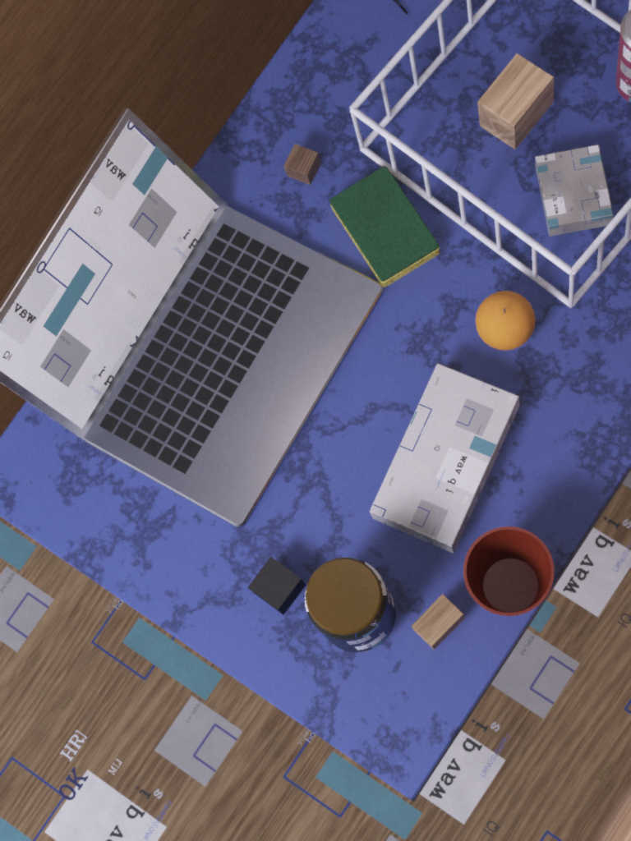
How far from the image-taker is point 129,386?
6.112ft

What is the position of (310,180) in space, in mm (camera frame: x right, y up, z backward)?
(-5, 266, -1902)

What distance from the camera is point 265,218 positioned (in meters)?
1.905

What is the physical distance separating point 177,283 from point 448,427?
0.346 m

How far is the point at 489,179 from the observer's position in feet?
6.176

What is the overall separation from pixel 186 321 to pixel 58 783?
3.196 ft

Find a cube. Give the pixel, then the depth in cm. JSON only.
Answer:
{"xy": [302, 164], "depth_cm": 188.4}

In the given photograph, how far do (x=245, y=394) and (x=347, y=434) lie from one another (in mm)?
119

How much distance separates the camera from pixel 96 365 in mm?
1837

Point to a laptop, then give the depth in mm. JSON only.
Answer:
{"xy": [177, 326], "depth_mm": 1874}

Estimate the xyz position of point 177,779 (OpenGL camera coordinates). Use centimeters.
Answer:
(-20.3, -53.1, -253.6)

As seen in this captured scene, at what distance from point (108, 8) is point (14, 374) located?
1.909ft

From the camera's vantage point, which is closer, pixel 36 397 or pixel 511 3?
pixel 36 397

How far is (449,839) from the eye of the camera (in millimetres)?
2464

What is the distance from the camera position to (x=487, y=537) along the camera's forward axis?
5.563ft

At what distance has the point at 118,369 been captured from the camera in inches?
73.27

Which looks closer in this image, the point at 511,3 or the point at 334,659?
the point at 334,659

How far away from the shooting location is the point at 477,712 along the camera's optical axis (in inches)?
98.57
